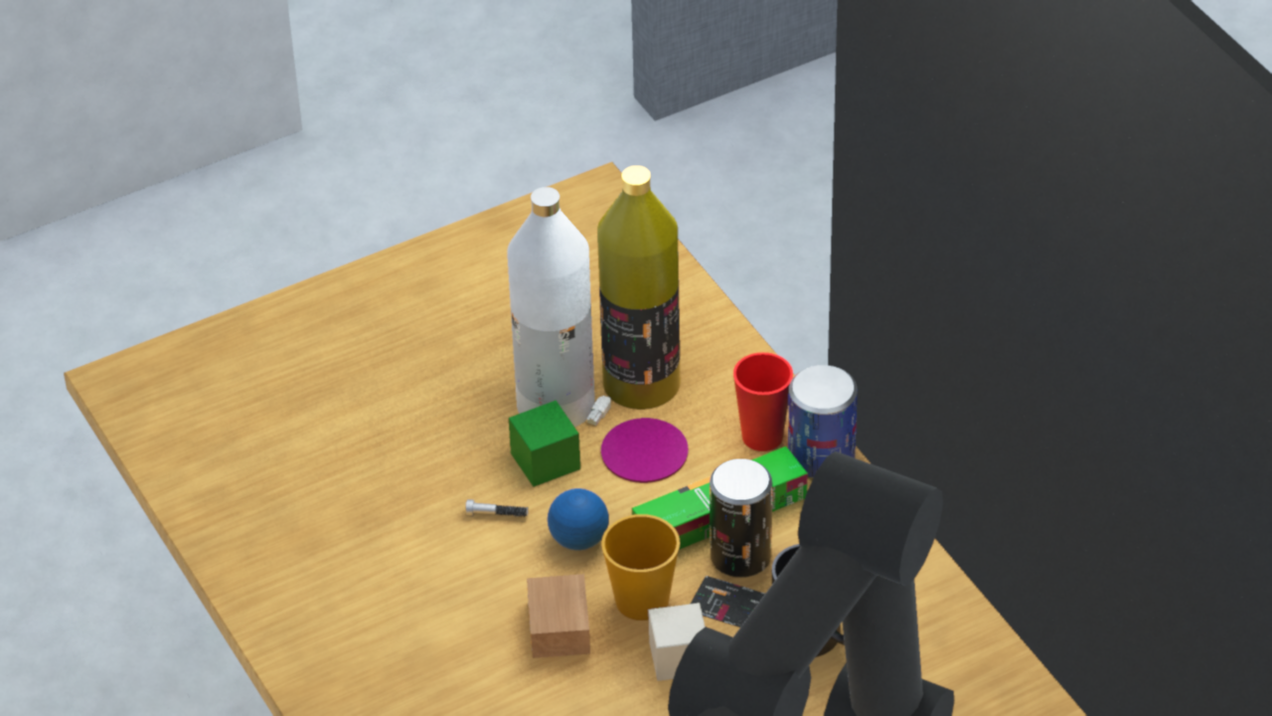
Prompt: Estimate how far from the lens the surface at x=1238, y=504 is. A rough figure will do.
Response: 3.8 meters

Prompt: Estimate depth: the surface at x=524, y=251. A rough figure will do.
Response: 3.7 meters

Prompt: depth from camera for the cup located at x=640, y=563
A rough figure will do.
Response: 3.6 meters

